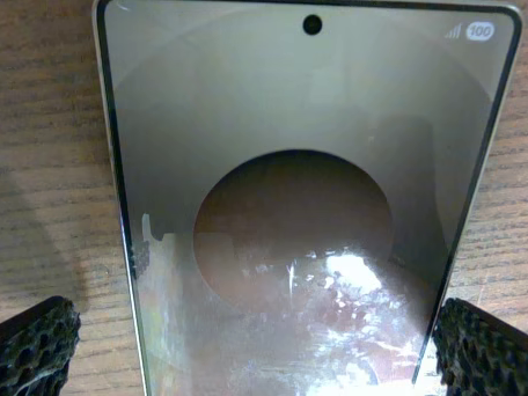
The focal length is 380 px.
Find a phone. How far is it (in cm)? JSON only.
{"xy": [301, 104], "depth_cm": 7.5}
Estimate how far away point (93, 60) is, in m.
0.077
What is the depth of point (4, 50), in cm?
7.5
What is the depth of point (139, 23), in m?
0.068
